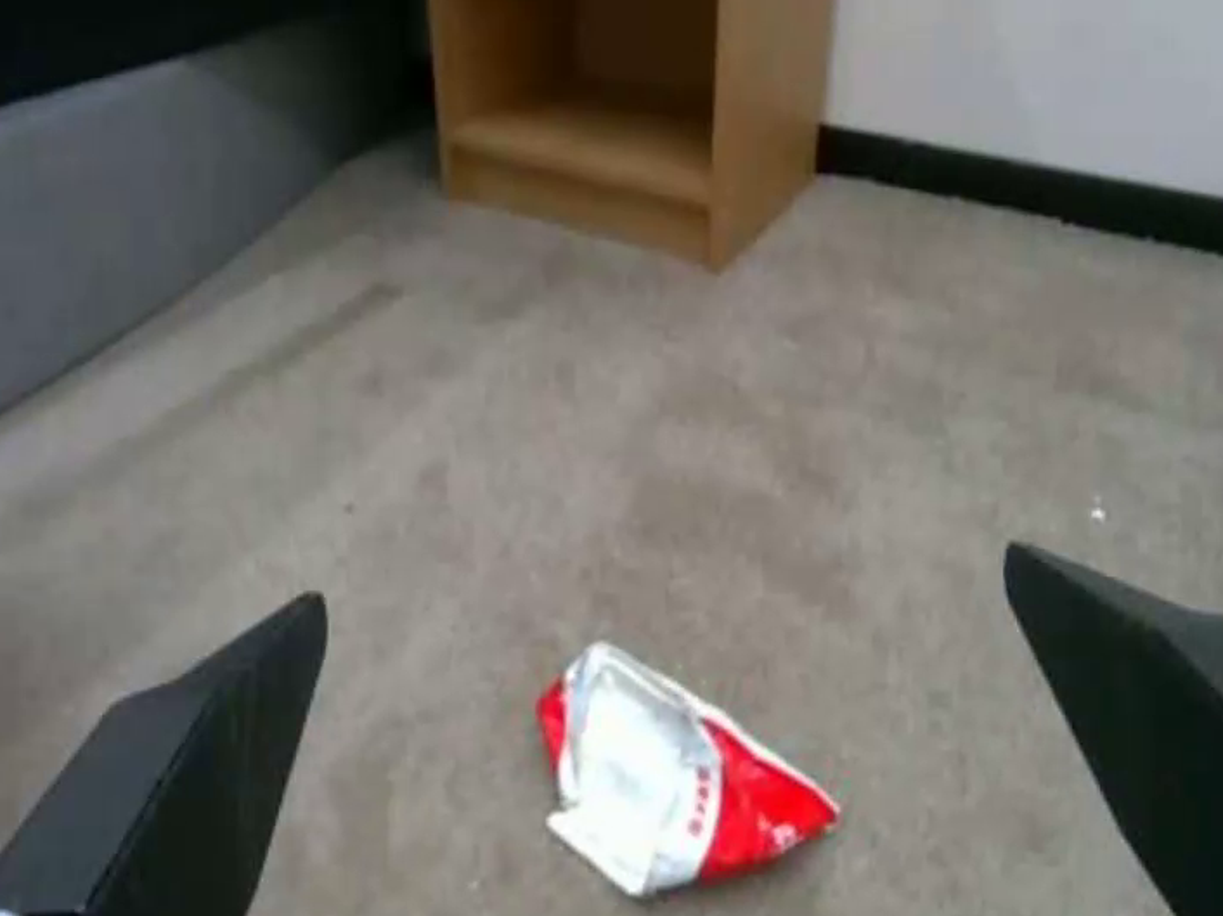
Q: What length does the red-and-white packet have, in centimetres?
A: 13.6
